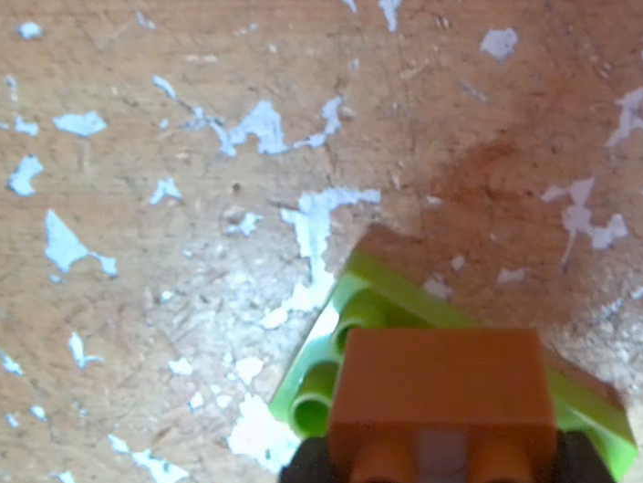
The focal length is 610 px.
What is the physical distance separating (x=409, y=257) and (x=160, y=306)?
0.053 metres

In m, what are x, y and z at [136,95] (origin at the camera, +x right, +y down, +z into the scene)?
(-0.035, -0.027, 0.124)

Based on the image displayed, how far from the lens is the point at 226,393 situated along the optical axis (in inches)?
5.63

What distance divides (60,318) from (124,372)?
17 mm

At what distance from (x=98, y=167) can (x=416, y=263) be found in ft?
0.213

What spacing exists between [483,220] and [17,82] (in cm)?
9.3

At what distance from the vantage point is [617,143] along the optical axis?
0.105 meters

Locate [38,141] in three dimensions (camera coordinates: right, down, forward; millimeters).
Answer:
(-54, -20, 132)

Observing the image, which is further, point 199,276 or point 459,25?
point 199,276

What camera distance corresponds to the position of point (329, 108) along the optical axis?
116mm

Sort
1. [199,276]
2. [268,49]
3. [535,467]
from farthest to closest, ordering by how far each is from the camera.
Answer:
1. [199,276]
2. [268,49]
3. [535,467]

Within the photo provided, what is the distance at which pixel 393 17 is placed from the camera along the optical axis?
10.7cm

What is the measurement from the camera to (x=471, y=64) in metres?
0.106

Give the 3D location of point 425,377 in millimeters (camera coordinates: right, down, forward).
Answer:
(15, 18, 92)

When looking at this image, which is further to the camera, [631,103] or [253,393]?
[253,393]

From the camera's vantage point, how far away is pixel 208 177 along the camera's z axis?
0.416 ft

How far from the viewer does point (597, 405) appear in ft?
0.392

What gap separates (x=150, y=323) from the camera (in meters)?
0.141

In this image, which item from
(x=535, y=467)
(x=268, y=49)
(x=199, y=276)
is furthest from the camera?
(x=199, y=276)

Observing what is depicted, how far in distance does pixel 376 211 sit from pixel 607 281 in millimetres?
47

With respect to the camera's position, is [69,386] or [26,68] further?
[69,386]

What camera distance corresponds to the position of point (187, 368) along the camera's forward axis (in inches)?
5.63
